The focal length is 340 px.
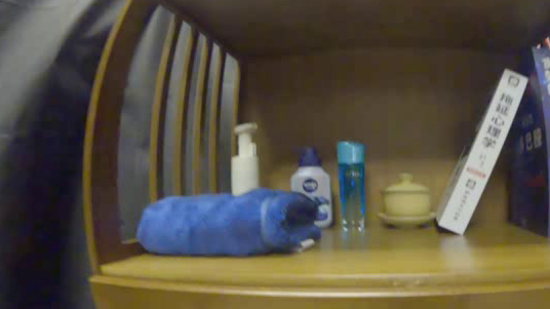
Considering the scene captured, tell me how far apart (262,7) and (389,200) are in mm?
375

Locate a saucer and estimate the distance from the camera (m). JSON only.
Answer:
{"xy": [407, 222], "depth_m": 0.411}

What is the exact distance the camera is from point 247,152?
523mm

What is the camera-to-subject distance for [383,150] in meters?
0.55

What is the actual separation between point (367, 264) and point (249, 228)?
10.6 cm

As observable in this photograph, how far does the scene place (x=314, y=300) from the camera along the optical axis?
19.2 centimetres

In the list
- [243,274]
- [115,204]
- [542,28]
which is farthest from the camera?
[542,28]

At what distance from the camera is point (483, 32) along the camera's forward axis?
45.5 cm

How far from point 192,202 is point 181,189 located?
10.4 centimetres

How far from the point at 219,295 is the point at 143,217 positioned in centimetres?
15.7

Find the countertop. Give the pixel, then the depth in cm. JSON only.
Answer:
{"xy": [423, 262], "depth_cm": 21.9}

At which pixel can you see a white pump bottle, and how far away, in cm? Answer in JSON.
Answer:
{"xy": [243, 159], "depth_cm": 51.7}

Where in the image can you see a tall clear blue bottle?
(351, 184)

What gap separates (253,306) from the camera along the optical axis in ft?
0.67

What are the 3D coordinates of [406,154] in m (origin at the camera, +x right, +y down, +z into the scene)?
(0.216, -0.005, 0.532)

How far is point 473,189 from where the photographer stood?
340mm

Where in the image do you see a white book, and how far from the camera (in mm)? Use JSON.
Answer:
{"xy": [482, 151], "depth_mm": 343}

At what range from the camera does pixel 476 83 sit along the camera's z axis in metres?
0.52

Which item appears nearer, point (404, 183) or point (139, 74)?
point (404, 183)

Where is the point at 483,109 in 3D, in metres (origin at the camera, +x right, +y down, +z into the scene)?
(0.346, -0.111, 0.502)

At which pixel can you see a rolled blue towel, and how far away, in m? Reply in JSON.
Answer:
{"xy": [225, 223], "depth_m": 0.286}

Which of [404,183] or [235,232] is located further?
[404,183]

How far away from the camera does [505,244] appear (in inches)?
9.98
